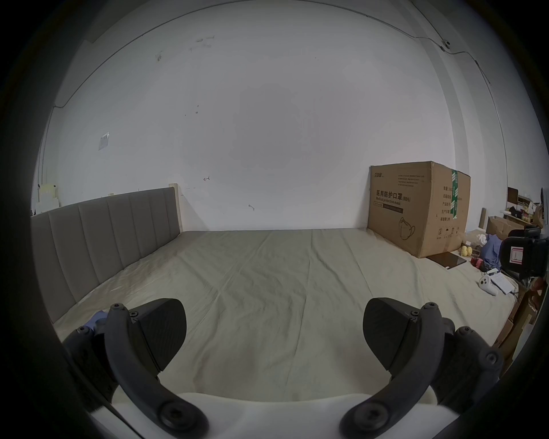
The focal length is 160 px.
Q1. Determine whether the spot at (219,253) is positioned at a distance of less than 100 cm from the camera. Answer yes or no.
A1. yes

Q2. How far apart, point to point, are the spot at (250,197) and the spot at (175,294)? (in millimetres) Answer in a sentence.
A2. Between the spot at (250,197) and the spot at (175,294), the distance is 835 mm.

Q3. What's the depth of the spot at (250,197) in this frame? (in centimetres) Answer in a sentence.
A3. From the viewpoint of this photo, the spot at (250,197) is 114.9 cm away.

